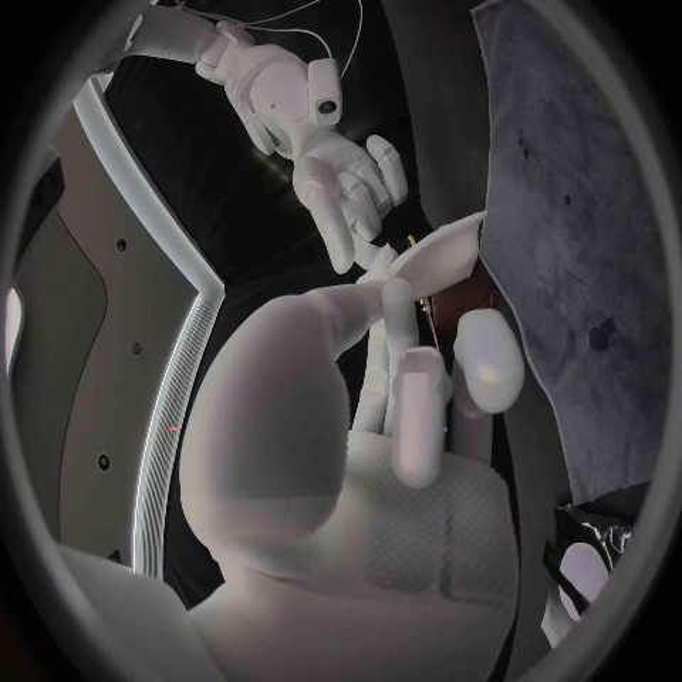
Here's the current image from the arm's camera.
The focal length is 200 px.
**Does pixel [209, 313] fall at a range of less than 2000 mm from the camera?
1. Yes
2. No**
1

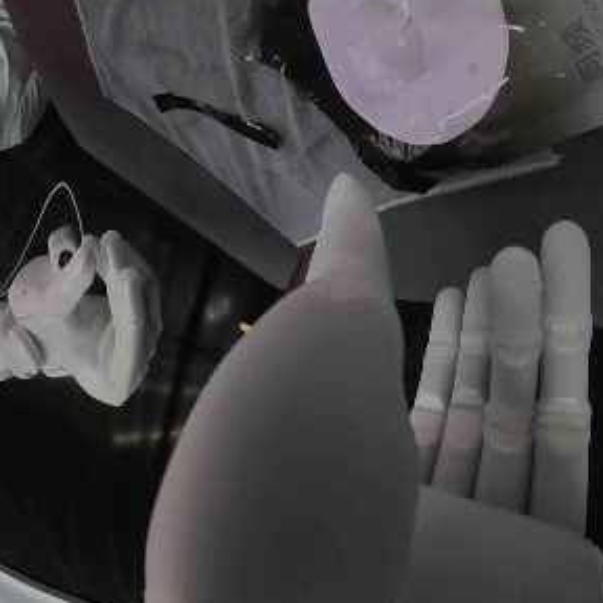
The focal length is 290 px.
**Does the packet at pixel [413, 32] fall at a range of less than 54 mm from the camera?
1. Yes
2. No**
2

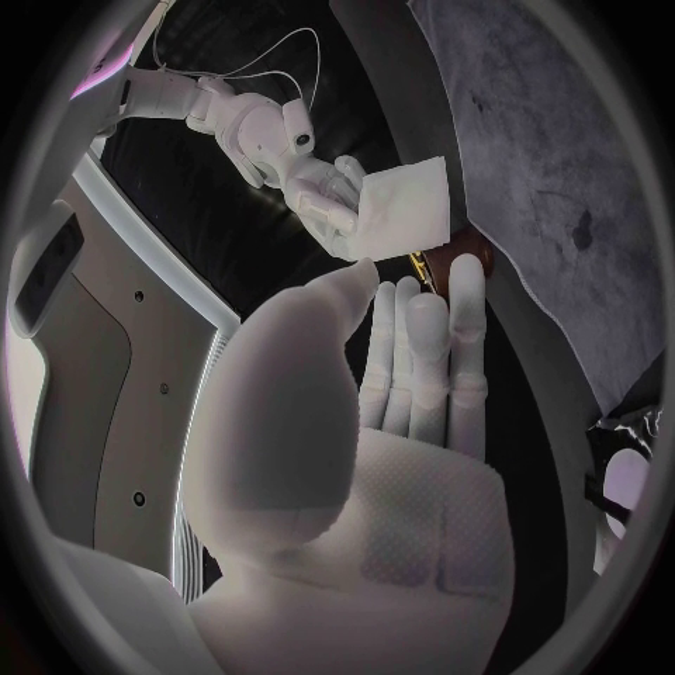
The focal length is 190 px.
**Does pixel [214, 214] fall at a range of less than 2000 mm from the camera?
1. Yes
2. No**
1

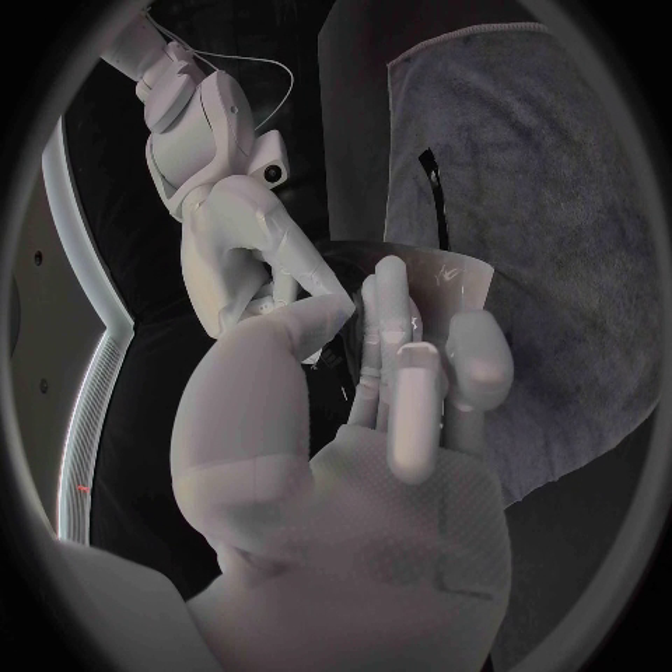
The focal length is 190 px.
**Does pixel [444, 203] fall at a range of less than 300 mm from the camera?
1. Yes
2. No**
1

